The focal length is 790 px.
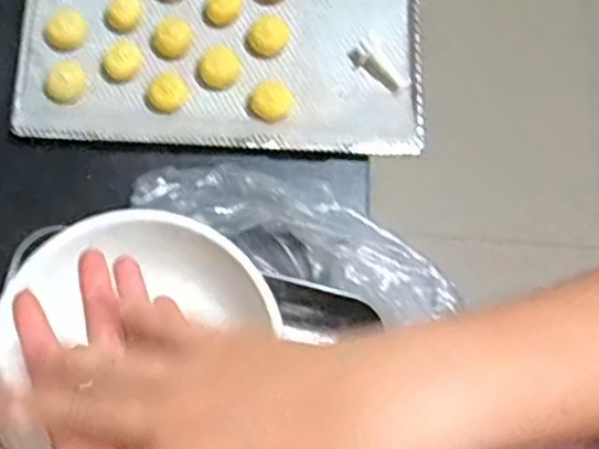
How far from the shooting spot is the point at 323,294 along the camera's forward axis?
53.5 centimetres

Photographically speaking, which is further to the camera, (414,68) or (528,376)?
(414,68)

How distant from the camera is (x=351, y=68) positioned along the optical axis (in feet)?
2.011

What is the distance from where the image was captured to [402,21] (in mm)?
619

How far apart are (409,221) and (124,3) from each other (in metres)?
1.321

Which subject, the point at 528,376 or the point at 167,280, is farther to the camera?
the point at 167,280

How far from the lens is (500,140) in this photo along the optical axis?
1.830 meters

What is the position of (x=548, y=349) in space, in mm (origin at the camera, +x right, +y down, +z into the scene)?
(89, 44, 308)

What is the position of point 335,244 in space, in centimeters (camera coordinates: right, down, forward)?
(2.3, 1.2, 52.6)

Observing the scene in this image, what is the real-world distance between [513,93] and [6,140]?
4.558 ft

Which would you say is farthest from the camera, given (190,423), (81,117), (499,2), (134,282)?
(499,2)

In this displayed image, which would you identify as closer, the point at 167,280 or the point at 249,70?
the point at 167,280

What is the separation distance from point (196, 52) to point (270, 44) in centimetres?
6.0

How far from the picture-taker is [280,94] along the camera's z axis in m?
0.592

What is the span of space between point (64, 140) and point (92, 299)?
244mm

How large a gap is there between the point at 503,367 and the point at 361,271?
22.9cm

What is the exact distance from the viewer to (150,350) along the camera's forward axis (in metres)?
0.326

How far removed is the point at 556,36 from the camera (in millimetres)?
1709

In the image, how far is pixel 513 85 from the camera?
5.790 ft

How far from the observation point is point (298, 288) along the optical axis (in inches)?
21.19

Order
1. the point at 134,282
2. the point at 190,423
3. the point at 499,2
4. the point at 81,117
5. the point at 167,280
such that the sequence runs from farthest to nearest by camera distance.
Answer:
the point at 499,2 → the point at 81,117 → the point at 167,280 → the point at 134,282 → the point at 190,423

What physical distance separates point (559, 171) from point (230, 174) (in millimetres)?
1441

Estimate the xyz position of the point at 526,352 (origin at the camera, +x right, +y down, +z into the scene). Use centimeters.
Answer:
(8.0, 4.5, 30.4)
